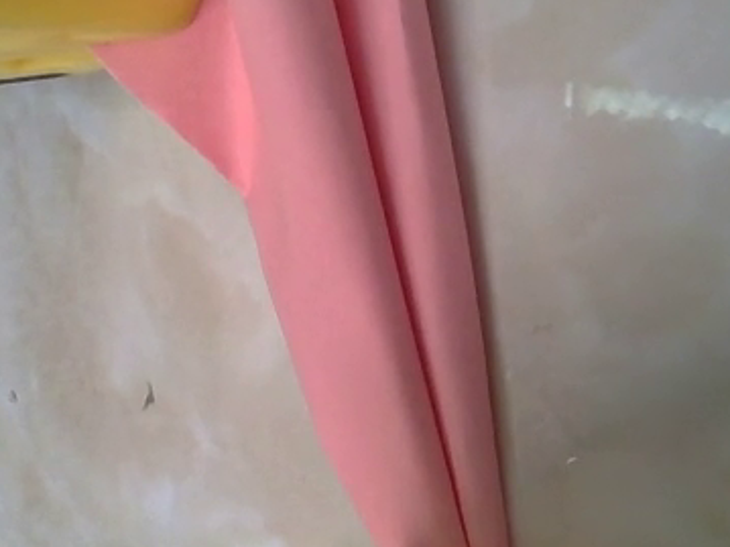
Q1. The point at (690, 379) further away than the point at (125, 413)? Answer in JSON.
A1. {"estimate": false}

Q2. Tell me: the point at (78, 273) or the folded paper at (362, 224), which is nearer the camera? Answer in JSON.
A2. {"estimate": "folded paper at (362, 224)"}

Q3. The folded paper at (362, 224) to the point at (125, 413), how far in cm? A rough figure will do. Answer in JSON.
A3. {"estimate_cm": 8}

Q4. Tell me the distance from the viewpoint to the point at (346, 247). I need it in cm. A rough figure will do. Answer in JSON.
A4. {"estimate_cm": 8}

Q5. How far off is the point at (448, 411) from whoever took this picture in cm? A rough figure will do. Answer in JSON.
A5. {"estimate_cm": 8}

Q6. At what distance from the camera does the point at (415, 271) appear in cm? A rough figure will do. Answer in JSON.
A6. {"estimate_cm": 8}

